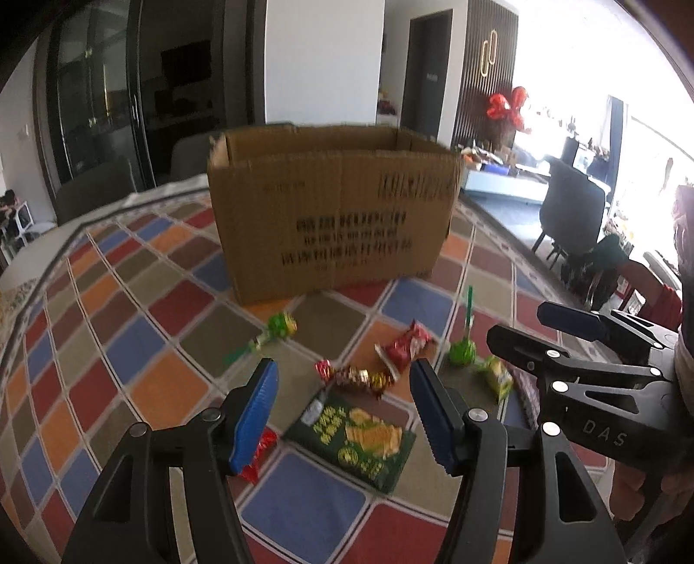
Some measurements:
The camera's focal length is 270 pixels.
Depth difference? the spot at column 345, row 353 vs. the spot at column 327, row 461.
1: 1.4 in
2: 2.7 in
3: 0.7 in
2: 2.7 in

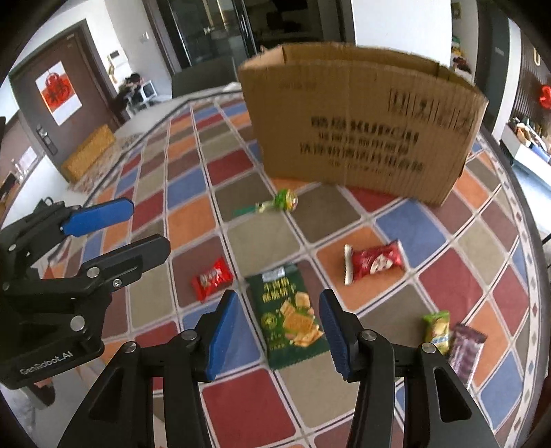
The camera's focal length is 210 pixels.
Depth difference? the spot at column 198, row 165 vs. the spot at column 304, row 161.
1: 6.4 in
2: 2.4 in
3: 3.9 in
3: 3.9 in

